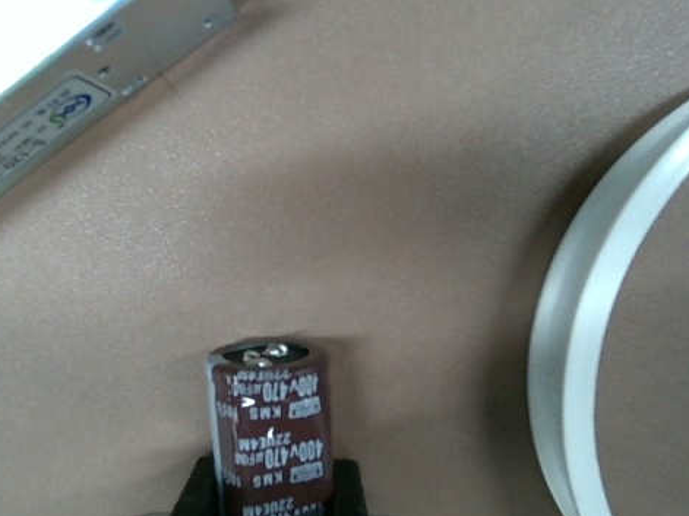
Tell me if the dark brown cylindrical capacitor is beyond 6.2 cm from the camera. Write 1 for yes and 0 for no.
Answer:
1
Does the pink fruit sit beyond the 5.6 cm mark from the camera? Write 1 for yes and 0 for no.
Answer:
pink fruit not visible
